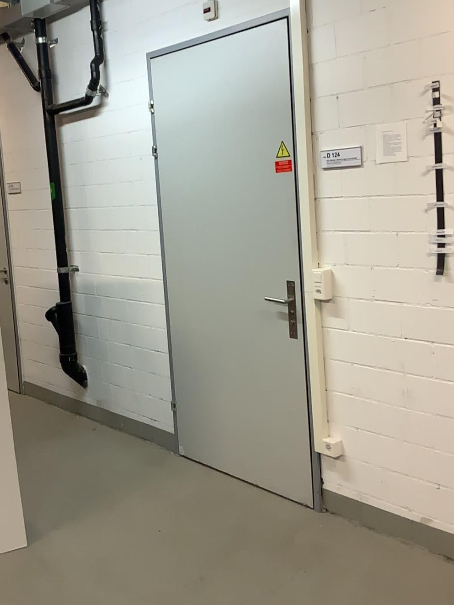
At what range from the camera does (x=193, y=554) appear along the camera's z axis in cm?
313

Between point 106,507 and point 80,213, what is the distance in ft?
6.46

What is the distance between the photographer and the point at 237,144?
137 inches

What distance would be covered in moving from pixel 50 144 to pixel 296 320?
2.43 m

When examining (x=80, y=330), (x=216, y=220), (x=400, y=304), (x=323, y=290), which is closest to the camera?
(x=400, y=304)

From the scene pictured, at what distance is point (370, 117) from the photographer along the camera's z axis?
291cm

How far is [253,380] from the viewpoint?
3.68m

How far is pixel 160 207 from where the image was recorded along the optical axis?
4.05 metres

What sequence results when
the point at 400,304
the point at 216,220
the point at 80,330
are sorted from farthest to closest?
1. the point at 80,330
2. the point at 216,220
3. the point at 400,304

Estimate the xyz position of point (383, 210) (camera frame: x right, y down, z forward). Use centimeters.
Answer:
(65, -38, 295)

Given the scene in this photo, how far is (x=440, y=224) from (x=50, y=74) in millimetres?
3080

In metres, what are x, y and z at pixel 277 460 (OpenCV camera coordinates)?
(0.25, 0.79, 3.62)

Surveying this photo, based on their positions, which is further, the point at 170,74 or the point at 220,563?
the point at 170,74

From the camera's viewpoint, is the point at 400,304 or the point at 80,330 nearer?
the point at 400,304

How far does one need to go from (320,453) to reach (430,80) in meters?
1.75

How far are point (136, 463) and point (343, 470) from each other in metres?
1.34

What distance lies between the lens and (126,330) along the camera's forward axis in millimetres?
4509

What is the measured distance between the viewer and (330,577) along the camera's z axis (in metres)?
2.91

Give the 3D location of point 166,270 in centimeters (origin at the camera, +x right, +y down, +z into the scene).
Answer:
(-35, -19, 411)

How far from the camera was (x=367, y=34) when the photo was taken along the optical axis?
284 cm

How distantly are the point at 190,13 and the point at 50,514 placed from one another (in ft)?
8.63

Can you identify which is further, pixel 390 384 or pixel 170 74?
pixel 170 74

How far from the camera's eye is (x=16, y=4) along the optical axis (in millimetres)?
4405
